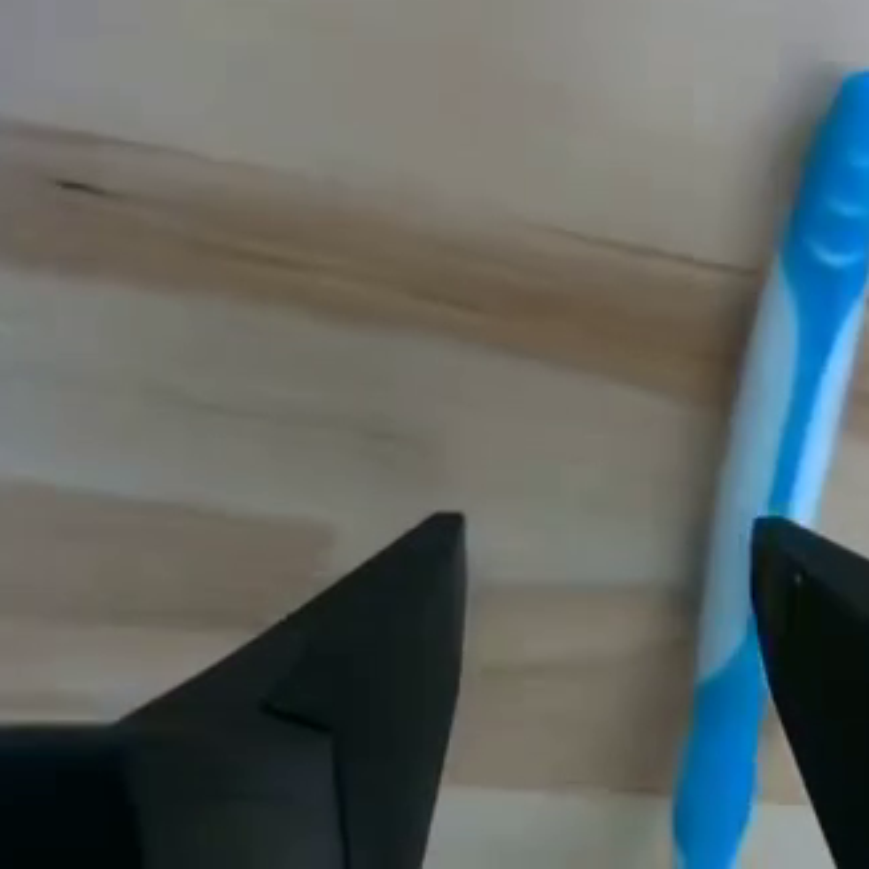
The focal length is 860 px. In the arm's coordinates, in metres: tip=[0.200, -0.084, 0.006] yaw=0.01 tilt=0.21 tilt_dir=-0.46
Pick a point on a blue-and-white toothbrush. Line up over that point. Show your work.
Blue-and-white toothbrush: pixel (785, 415)
Spot straight below the gripper: (587, 497)
Offset right in the image ≈ 0.025 m
Offset up in the image ≈ 0.013 m
Image right, in the arm's axes = (cos(yaw), sin(yaw)) = (cos(0.01), sin(0.01)) = (1.000, 0.010)
Image up, in the arm's axes = (-sin(yaw), cos(yaw)) = (-0.010, 1.000)
Move = offset right × image right + offset up × image up = 0.025 × (1.000, 0.010) + 0.013 × (-0.010, 1.000) = (0.025, 0.013) m
New position = tip + move = (0.200, -0.084) + (0.025, 0.013) = (0.225, -0.071) m
Length of the move = √(0.025² + 0.013²) = 0.028 m
Lined up before moving (within 0.02 m)? 0.028 ≥ 0.02, so no
